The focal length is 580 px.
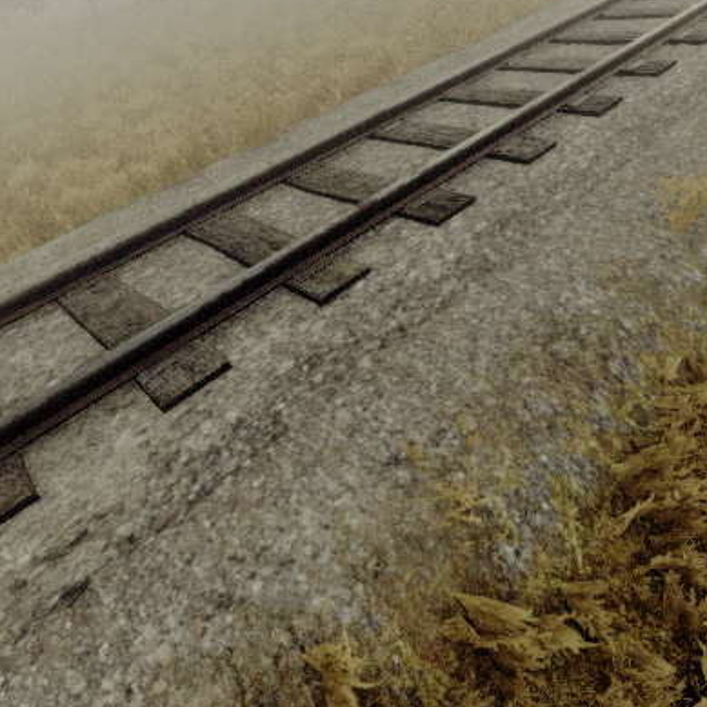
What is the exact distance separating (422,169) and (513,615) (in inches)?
136

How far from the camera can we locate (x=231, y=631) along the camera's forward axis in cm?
258

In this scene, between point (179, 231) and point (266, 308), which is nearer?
point (266, 308)

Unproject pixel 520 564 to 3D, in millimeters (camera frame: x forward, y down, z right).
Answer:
(2865, 923, 744)

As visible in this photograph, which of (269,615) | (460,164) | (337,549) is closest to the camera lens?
(269,615)

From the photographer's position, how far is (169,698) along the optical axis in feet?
7.99

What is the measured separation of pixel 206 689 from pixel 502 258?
3.14m

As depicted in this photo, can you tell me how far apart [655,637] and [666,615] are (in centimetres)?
10

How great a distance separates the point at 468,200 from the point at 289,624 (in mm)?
3318

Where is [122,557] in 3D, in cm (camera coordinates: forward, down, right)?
(291, 95, -112)

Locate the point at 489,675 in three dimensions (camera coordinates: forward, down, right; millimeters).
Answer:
(2633, 1273, 540)

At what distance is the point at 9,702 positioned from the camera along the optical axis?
8.23 feet

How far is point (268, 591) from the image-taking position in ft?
8.81

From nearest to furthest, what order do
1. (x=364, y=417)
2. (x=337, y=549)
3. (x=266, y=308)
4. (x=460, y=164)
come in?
1. (x=337, y=549)
2. (x=364, y=417)
3. (x=266, y=308)
4. (x=460, y=164)

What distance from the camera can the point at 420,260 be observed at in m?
4.19

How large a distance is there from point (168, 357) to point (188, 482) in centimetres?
93

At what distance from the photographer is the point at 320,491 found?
3.02 meters

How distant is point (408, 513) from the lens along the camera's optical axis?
2885mm

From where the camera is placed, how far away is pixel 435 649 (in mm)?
2632

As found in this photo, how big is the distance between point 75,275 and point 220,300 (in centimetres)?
166

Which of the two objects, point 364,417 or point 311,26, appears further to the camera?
point 311,26

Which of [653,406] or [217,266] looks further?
[217,266]

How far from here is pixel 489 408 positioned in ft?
10.7
